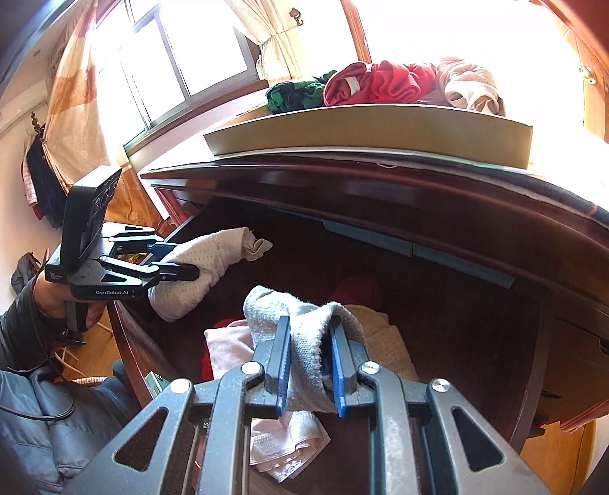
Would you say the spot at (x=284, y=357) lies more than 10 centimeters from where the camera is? No
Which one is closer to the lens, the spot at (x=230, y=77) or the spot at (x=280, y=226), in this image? The spot at (x=280, y=226)
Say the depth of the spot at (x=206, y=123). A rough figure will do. 121 centimeters
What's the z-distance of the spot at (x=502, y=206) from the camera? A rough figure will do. 8 centimeters
